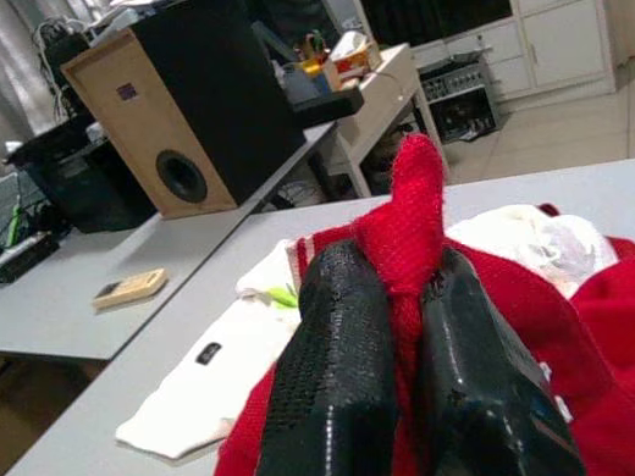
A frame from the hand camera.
Question: Which one is more in the foreground, the surface at column 280, row 71 or the surface at column 322, row 266? Format: JSON
Answer: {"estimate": "surface at column 322, row 266"}

Question: Point to a red garment. Format: JSON
Answer: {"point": [418, 206]}

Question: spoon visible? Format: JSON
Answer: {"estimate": false}

